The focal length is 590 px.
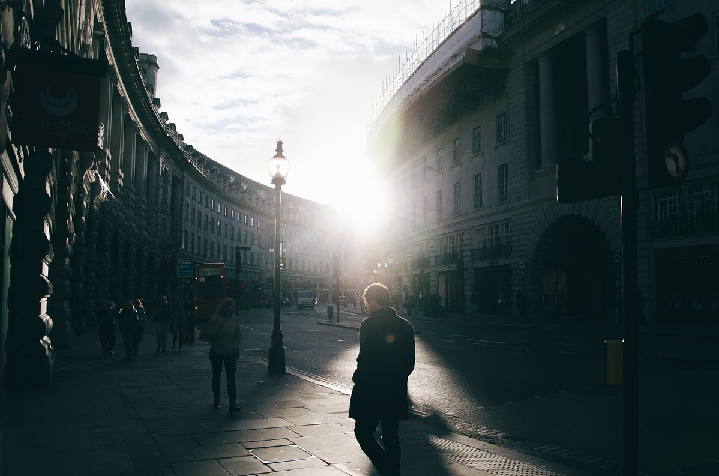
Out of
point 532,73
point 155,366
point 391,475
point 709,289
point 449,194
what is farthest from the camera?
point 449,194

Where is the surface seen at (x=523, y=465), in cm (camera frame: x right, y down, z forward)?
(169, 234, 602)

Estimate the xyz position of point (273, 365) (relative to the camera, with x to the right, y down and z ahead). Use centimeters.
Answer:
(-187, 279, 1281)

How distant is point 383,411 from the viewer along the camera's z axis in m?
4.92

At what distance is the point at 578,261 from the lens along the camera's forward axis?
39008 mm

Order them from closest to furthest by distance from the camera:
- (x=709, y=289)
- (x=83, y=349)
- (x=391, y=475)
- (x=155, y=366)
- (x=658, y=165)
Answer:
(x=658, y=165), (x=391, y=475), (x=155, y=366), (x=83, y=349), (x=709, y=289)

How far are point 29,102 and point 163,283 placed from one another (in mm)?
44091

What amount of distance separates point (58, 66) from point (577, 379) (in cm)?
1012

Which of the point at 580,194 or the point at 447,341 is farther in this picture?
the point at 447,341

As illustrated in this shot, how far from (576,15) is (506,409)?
102 feet

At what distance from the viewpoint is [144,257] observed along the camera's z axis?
155 feet

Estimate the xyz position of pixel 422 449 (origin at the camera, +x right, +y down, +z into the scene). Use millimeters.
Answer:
(719, 2395, 6637)

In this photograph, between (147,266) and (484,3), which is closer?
(484,3)

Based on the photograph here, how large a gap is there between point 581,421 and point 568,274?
32919 mm

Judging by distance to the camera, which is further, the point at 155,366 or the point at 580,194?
the point at 155,366

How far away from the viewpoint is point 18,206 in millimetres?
9878

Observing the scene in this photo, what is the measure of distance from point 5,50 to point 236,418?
5209mm

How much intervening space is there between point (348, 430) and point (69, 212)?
443 inches

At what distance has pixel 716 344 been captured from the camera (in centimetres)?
1750

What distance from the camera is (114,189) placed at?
3704 centimetres

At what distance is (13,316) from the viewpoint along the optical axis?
405 inches

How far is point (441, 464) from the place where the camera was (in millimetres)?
5969

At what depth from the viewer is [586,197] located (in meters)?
4.25
